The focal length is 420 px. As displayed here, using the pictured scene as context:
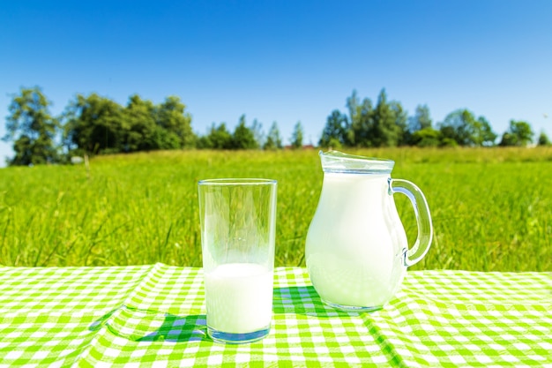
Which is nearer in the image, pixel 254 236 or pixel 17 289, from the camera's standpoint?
pixel 254 236

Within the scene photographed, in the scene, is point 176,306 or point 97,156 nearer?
point 176,306

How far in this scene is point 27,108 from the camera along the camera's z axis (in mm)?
44281

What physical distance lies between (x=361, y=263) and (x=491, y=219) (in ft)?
8.55

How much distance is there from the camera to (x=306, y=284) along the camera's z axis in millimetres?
1107

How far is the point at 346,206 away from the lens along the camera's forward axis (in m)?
0.88

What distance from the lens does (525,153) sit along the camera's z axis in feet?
53.5

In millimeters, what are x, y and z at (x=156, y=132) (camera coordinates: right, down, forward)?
(-11249, -4815, 39312)

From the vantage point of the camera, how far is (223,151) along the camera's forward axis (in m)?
22.1

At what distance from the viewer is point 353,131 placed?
52.8m

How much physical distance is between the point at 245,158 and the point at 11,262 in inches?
625

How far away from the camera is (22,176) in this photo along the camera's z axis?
8.95 meters

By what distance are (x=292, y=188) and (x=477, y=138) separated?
2281 inches

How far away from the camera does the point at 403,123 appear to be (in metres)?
57.1

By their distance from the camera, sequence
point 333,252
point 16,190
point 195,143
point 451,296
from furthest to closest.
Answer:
point 195,143
point 16,190
point 451,296
point 333,252

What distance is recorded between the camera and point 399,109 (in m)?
56.1

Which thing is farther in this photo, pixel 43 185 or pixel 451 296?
pixel 43 185

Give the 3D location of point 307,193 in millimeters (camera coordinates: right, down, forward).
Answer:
(306, 95, 4086)

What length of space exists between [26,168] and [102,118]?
2425 centimetres

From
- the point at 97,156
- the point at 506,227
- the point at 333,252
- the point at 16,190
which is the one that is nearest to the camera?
the point at 333,252

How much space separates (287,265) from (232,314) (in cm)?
137

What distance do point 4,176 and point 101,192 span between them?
21.0ft

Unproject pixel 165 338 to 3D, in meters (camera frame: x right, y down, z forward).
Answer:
(-0.20, 0.28, 0.75)
